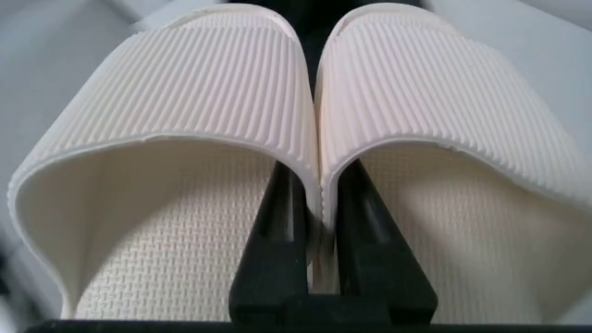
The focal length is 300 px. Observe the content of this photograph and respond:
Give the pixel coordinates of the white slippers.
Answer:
(314, 157)

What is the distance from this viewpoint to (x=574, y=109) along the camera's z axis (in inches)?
10.59

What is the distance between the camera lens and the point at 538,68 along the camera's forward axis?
29.1 centimetres

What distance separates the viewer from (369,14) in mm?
174

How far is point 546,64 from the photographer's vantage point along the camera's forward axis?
29.4 centimetres

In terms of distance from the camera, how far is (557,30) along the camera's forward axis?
12.35 inches

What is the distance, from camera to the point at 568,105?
271 mm
